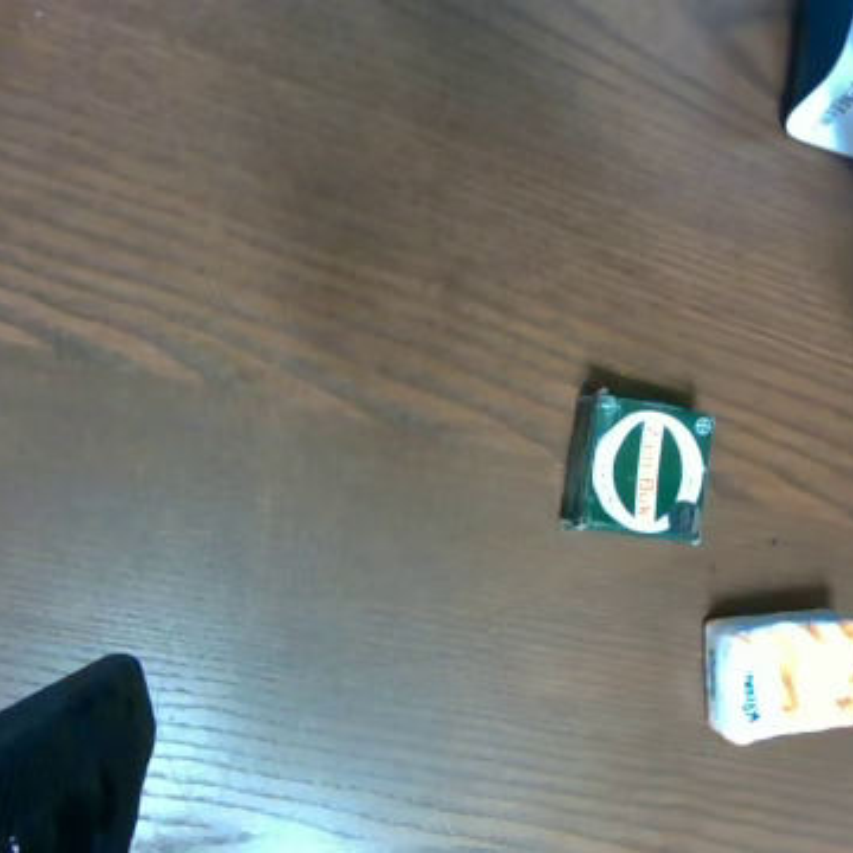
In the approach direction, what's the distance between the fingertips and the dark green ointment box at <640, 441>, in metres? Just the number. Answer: 0.250
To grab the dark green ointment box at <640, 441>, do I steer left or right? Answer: right
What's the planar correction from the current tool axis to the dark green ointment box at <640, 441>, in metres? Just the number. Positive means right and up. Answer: [0.059, -0.091]
